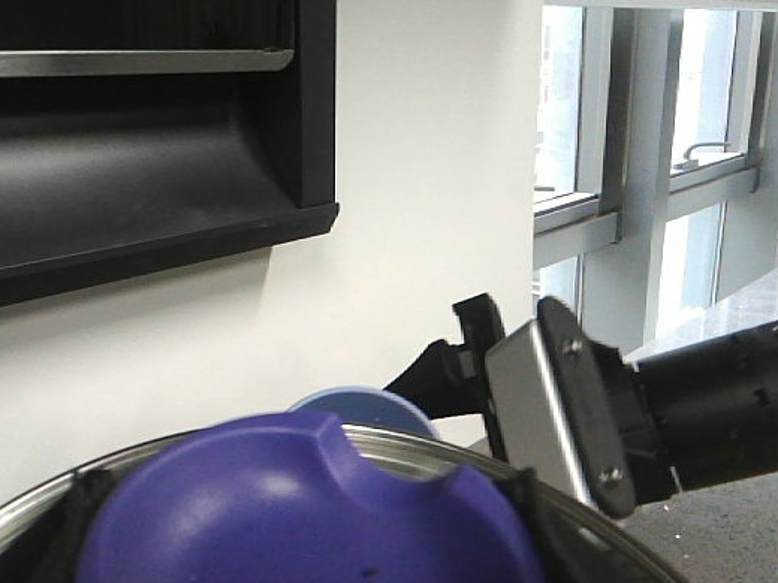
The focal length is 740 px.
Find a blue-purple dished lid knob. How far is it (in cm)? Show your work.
Position in the image: (262, 570)
Edges: (81, 558), (536, 558)
Size in pixels = 536 - 81 = 455 px
Actual size ≈ 5.0 cm
Distance = focal length * actual size / size in pixels = 740 * 5.0 / 455 = 8.1 cm
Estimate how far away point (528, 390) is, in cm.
25.8
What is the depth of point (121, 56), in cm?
41.2
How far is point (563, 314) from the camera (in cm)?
26.3
